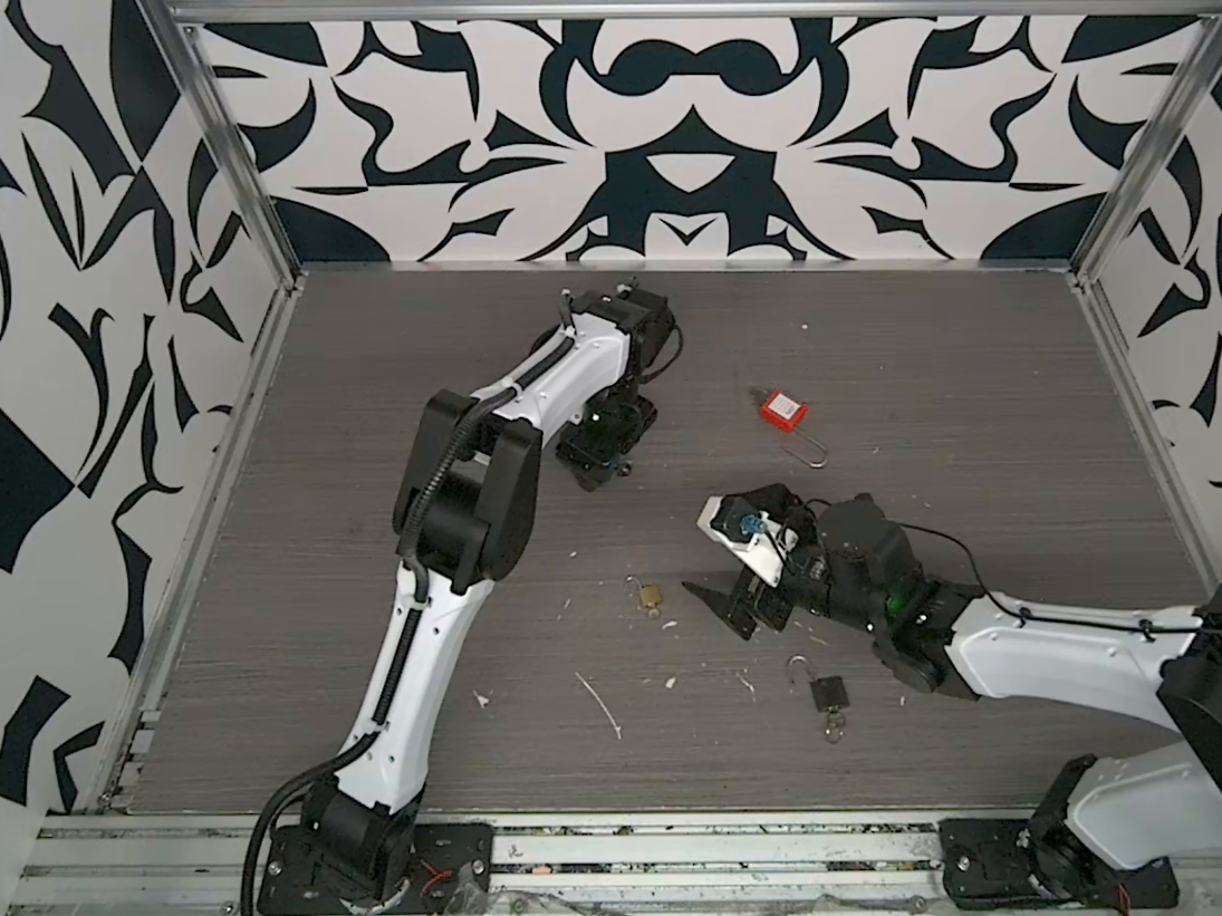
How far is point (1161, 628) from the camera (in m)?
0.511
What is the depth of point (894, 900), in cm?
74.3
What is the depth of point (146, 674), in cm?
91.2
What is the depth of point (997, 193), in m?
1.199
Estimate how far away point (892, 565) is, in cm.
66.3
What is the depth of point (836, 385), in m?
1.115
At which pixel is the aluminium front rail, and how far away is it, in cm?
(542, 866), 76.2 cm
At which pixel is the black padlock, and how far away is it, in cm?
(831, 696), 85.1 cm
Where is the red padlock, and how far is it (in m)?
(780, 408), 1.064 m
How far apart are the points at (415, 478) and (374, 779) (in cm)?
23.4
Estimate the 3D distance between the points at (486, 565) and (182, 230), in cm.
67.9
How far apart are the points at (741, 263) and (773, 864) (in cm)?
79.7
